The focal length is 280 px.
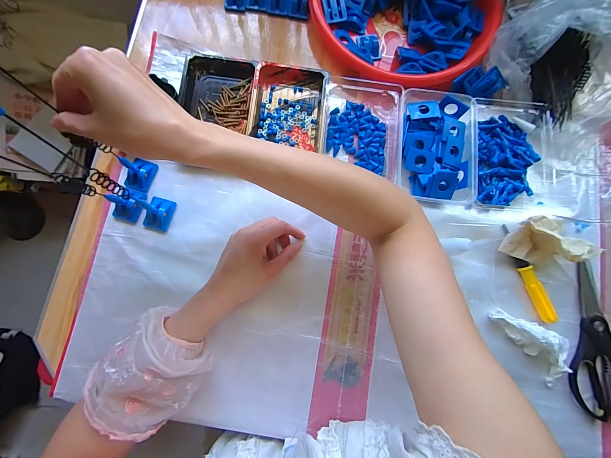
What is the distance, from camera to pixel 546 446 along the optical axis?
0.640 feet

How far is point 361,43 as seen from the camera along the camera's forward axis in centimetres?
45.0

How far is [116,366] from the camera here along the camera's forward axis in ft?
0.965

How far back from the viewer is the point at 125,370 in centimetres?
28.9

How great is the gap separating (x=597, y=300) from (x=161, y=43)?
77.1 centimetres

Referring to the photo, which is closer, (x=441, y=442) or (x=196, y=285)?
(x=441, y=442)

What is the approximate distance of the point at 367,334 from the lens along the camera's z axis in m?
0.387

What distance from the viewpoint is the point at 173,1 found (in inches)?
17.97

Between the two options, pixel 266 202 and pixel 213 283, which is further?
pixel 266 202

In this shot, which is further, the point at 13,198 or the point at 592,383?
the point at 13,198

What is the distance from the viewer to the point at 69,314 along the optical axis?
1.220 feet

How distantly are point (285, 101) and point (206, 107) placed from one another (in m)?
0.121

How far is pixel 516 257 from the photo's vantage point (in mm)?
404

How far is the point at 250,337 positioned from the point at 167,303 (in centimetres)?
12.0

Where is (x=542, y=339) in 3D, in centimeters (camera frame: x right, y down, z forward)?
(31.7, 14.7, 37.0)

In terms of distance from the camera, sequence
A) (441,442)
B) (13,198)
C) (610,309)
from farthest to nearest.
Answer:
(13,198), (610,309), (441,442)

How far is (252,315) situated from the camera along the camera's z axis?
1.255 ft

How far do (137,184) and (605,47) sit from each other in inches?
28.96

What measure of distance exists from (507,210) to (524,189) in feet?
0.123

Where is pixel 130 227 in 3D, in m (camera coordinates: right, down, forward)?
(-0.250, -0.001, 0.395)

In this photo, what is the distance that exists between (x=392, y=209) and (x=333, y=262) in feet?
0.461

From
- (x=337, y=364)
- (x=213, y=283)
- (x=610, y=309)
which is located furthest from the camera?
(x=610, y=309)

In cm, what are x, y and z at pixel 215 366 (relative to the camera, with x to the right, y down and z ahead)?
(-11.8, 18.1, 36.5)
